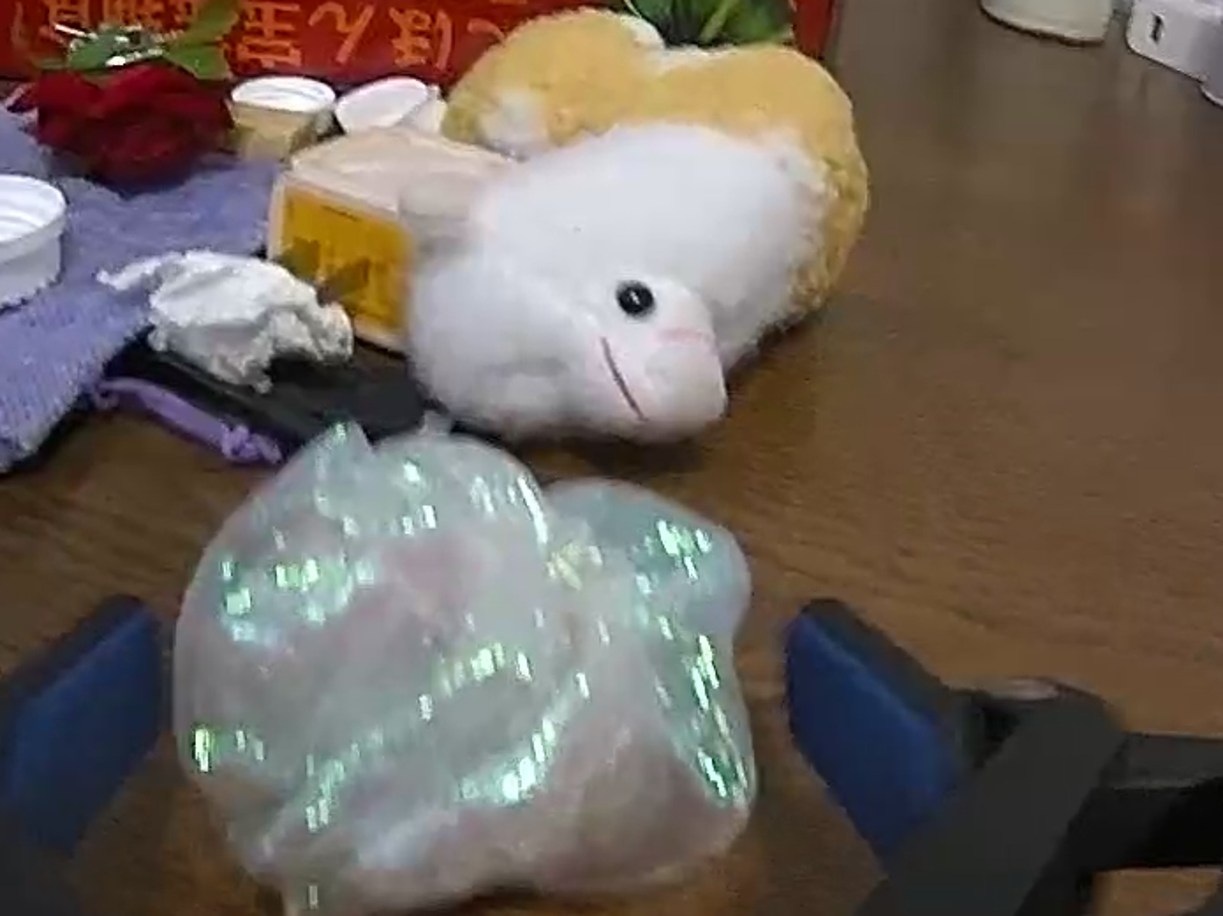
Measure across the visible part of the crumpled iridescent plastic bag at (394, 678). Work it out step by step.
Actual size ~ 5.8 cm
Edges: (171, 690), (736, 660)
Size in the image = sqrt((736 - 171)**2 + (690 - 660)**2) = 566 px
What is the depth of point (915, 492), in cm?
24.2
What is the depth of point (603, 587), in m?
0.130
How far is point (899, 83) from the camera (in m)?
0.472
